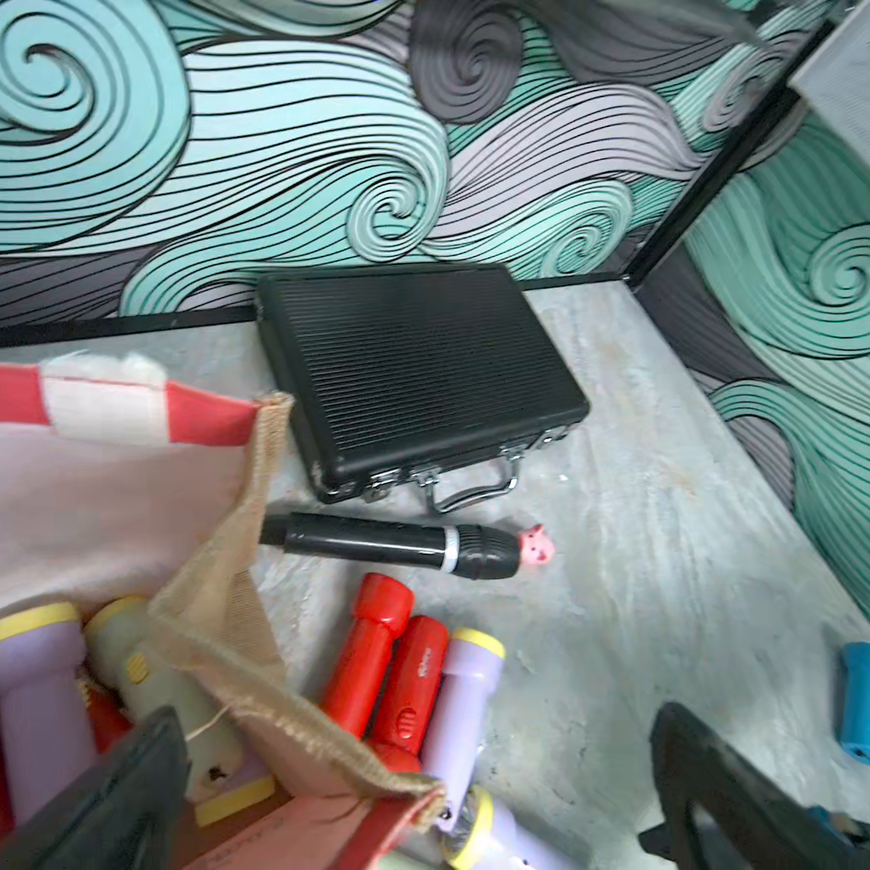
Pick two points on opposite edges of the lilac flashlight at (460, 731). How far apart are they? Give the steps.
Real size ≈ 3.8 cm
Edge pixels: (430, 722), (481, 737)
Size in pixels = √((481 − 430)² + (737 − 722)²) = 53 px
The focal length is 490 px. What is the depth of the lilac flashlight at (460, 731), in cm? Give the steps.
Depth = focal length × real size / size in pixels = 490 × 3.8 / 53 = 35.1 cm
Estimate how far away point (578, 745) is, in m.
0.399
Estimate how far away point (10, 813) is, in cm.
24.4
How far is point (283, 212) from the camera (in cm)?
46.3
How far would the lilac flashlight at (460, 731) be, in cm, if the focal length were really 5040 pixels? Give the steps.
Depth = focal length × real size / size in pixels = 5040 × 3.8 / 53 = 361.4 cm
